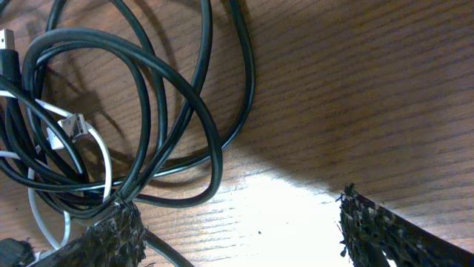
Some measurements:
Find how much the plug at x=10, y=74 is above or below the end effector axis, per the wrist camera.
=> Should be 1.8 in up.
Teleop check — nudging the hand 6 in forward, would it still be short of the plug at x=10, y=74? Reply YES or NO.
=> NO
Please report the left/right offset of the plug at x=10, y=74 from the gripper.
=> 4.9 in to the left or so.
